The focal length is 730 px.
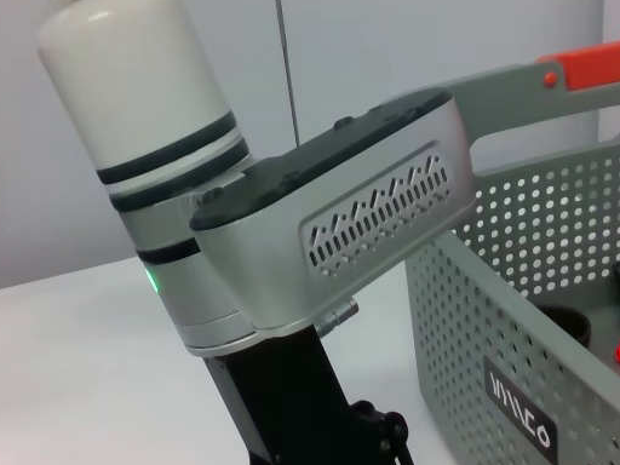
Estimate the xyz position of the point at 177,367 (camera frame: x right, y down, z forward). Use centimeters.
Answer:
(-9.8, 10.0, 54.2)

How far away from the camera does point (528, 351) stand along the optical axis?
29.2cm

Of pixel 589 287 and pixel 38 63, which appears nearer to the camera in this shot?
pixel 589 287

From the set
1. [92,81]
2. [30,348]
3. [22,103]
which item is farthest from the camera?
[22,103]

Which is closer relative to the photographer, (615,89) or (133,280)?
(615,89)

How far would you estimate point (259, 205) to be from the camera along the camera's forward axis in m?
0.22

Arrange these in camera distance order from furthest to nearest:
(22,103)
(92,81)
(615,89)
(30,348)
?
(22,103) → (30,348) → (615,89) → (92,81)

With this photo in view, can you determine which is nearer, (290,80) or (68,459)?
(68,459)

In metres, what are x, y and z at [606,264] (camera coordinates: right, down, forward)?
(0.204, 0.022, 0.517)

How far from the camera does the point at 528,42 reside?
0.78 metres

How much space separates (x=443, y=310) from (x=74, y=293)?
40.5 centimetres

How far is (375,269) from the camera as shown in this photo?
0.25 meters

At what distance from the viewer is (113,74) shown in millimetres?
232

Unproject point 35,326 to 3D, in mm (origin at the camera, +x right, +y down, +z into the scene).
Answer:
(-233, 80, 623)

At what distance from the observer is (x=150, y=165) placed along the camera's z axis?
0.24 metres

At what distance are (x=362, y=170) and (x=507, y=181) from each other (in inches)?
10.11

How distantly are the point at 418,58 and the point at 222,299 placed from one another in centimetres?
57.4

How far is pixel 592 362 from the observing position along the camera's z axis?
248mm

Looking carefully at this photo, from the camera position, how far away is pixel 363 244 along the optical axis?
9.66 inches

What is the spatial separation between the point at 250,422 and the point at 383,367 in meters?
0.26

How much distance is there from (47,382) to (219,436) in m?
0.16

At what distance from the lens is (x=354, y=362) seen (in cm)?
51.9
